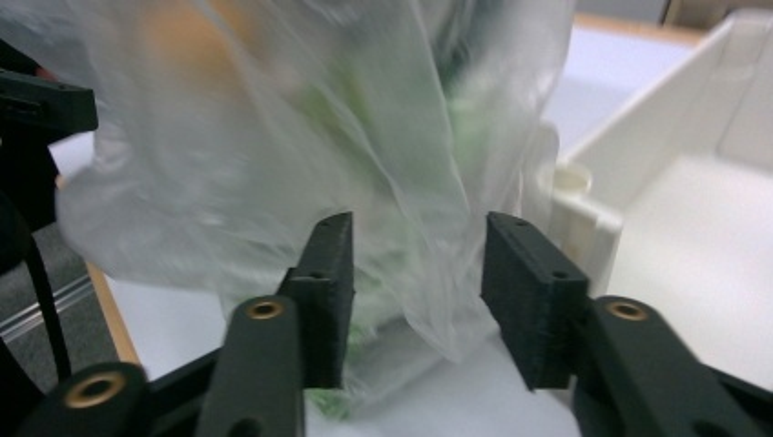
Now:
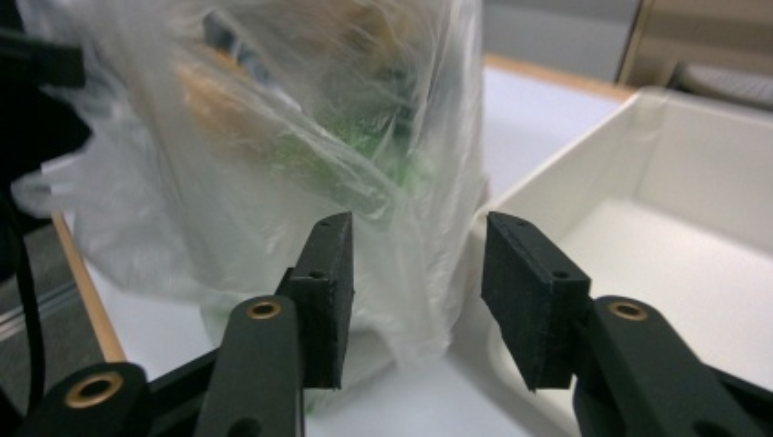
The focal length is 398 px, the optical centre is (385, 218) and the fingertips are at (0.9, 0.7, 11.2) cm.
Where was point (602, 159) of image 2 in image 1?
[684, 104]
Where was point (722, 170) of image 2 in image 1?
out of view
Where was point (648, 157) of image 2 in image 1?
[739, 101]
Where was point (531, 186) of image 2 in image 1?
[604, 138]
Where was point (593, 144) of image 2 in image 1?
[677, 85]
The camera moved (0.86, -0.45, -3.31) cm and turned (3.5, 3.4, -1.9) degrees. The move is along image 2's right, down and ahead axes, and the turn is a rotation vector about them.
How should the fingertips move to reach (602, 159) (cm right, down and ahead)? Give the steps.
In image 1: (684, 104)
Lens distortion: small
Corrected for the turn = (684, 104) rotated by (-3.5, -3.4, 1.9) degrees = (648, 143)
Parallax in x = 648 - 602 = 46 px
Pixels from centre = 648 - 385 = 263 px
Depth = (focal length × move right - pixels from centre × move ahead) / parallax = (398 × 0.86 - 263 × (-3.31)) / 46 = (342.28 - (-870.53)) / 46 = 1212.81 / 46 = 26.4 cm
Right of the camera ≈ 14.6 cm
Down from the camera ≈ -3.9 cm
From the fingertips = (right, down, depth) - fingertips = (14.6, -3.9, 26.4) - (0.9, 0.7, 11.2) = (13.7, -4.6, 15.2) cm
Between the fingers? no
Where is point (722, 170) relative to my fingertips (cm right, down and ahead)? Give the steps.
In image 1: out of view, so can't triangulate
Depth by eye ≈ 25.6 cm
Right of the camera ≈ 22.0 cm
Down from the camera ≈ -3.1 cm
From the fingertips = (right, down, depth) - fingertips = (22.0, -3.1, 25.6) - (0.9, 0.7, 11.2) = (21.1, -3.8, 14.4) cm
Between the fingers? no
